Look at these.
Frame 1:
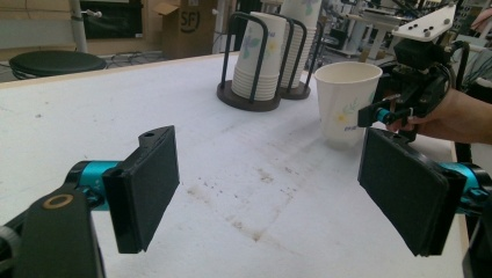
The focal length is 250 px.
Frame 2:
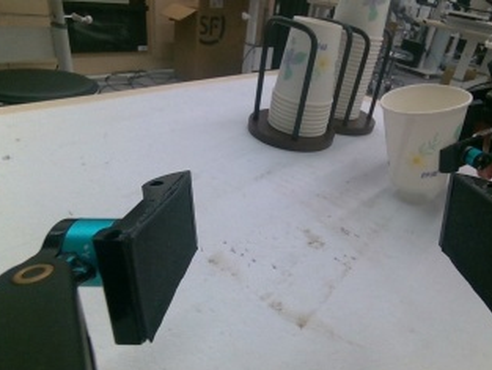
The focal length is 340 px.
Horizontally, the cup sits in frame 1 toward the right.
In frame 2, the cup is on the right.
